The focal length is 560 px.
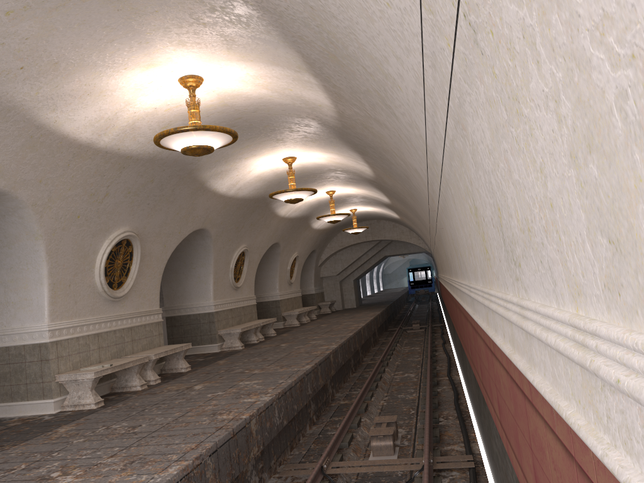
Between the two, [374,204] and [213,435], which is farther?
[374,204]

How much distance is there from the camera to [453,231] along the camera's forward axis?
191 inches

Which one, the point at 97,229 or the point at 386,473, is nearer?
the point at 386,473

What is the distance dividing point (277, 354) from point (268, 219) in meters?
5.15

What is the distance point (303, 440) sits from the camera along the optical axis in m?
8.66

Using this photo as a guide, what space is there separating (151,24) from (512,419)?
473cm

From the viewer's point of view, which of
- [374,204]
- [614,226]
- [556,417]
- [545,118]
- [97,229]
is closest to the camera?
[614,226]

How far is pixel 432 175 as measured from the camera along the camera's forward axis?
480cm

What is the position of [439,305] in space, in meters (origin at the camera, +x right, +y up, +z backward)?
(8.07, -4.43, -38.35)

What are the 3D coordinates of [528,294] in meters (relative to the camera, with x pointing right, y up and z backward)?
(0.63, -0.16, -1.70)

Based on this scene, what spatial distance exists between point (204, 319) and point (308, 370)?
5.26 metres

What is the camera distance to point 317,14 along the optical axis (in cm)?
388

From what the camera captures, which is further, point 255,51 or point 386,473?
point 386,473

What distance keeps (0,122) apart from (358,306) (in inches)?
941

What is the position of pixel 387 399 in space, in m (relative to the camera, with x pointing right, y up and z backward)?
(1.34, -3.25, -11.49)

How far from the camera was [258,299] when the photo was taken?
1964 centimetres

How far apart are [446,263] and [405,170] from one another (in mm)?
2537

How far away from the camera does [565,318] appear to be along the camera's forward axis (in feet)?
3.82

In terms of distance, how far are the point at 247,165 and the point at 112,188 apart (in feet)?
10.9

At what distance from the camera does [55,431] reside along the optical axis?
21.3ft

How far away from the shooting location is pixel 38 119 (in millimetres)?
6228

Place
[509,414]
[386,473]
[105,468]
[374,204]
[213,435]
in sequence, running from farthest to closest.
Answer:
1. [374,204]
2. [386,473]
3. [213,435]
4. [105,468]
5. [509,414]

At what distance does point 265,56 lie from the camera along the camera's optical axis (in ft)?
19.3
